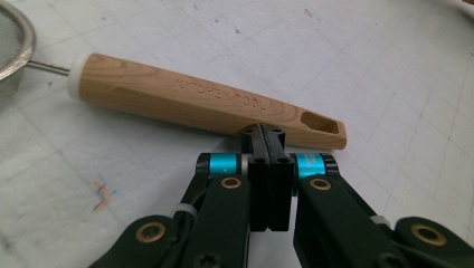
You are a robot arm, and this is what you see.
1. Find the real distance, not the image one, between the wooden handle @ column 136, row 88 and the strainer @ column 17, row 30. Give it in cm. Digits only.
6.4
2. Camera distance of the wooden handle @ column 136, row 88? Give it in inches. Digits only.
3.6
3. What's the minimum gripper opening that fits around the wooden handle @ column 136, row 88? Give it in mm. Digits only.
20
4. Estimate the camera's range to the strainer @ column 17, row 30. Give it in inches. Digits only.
4.1
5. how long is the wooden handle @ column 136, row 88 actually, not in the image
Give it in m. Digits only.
0.110
